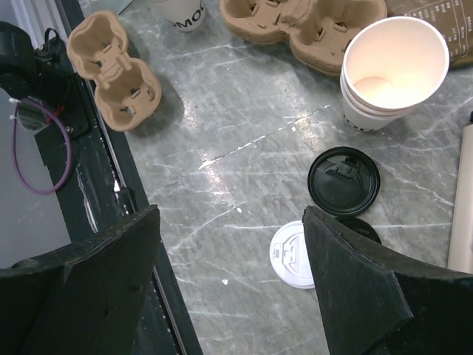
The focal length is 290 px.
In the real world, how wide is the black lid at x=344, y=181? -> 9.2 cm
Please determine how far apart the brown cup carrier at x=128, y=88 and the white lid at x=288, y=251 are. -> 36.4 cm
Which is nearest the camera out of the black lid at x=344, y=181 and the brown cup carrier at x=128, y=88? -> the black lid
